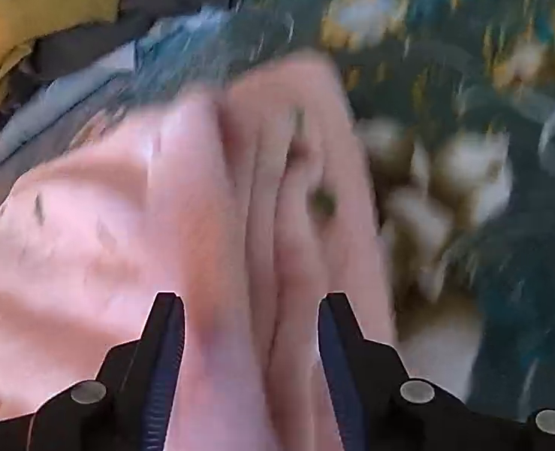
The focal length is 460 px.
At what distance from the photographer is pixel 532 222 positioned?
17.3 cm

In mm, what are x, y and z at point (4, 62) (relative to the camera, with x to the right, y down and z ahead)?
(-344, -202, 482)

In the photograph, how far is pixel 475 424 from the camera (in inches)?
2.98

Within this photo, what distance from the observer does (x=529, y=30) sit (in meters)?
0.216

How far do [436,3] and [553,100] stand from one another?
0.121 m

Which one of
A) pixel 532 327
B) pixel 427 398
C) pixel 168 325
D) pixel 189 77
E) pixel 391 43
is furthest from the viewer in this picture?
pixel 189 77

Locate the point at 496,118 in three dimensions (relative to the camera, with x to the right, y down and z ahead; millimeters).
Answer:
(109, -51, 206)

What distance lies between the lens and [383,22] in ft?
0.960

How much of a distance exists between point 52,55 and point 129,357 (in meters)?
0.501

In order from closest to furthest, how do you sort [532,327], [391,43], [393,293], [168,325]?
1. [168,325]
2. [532,327]
3. [393,293]
4. [391,43]

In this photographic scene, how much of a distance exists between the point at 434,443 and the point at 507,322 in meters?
0.112

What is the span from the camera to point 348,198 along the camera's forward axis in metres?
0.194

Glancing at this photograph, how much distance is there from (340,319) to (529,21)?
220mm

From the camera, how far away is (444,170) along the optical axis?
0.688 feet

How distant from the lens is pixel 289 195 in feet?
0.632

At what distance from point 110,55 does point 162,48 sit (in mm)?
65

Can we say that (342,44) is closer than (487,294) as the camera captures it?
No

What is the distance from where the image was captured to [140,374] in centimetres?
8.7

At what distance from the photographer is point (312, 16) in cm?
34.8

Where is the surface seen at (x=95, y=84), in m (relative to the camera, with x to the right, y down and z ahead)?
(-0.235, -0.180, 0.543)

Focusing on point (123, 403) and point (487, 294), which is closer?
point (123, 403)

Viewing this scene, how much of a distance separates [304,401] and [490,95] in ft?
0.567

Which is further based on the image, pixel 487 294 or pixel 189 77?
pixel 189 77
